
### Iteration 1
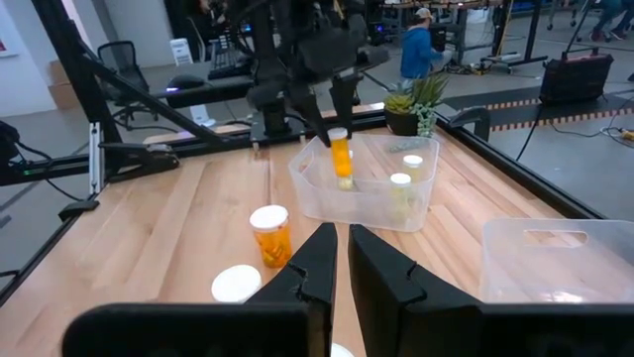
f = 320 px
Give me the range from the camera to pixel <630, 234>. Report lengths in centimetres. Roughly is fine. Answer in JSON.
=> {"estimate_cm": 28}

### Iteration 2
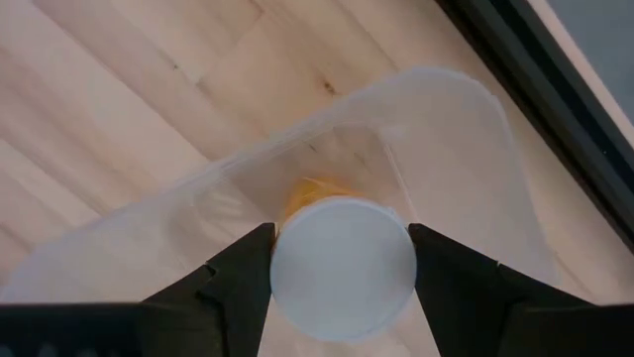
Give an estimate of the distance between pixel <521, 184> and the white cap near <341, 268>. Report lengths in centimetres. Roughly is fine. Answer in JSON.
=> {"estimate_cm": 13}

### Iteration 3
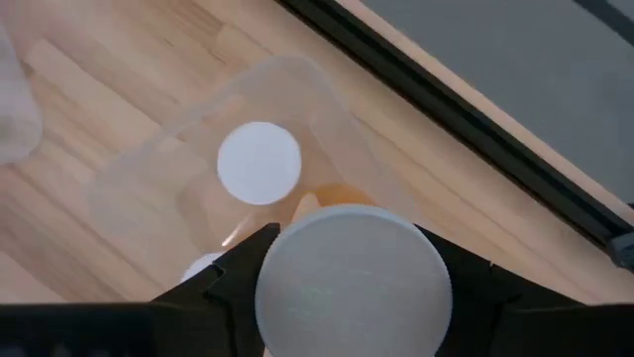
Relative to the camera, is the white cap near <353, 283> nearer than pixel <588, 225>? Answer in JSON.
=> {"estimate": true}
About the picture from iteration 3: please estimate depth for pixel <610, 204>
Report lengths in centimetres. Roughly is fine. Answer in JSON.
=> {"estimate_cm": 23}
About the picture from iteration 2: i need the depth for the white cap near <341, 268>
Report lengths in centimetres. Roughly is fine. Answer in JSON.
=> {"estimate_cm": 9}
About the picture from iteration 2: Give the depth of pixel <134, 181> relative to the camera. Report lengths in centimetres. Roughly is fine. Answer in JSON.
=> {"estimate_cm": 16}
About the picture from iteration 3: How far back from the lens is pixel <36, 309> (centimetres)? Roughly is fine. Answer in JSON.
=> {"estimate_cm": 3}
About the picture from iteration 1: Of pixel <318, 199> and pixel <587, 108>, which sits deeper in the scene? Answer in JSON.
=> {"estimate": "pixel <587, 108>"}
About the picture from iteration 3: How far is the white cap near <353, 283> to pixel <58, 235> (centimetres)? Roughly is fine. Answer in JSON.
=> {"estimate_cm": 26}
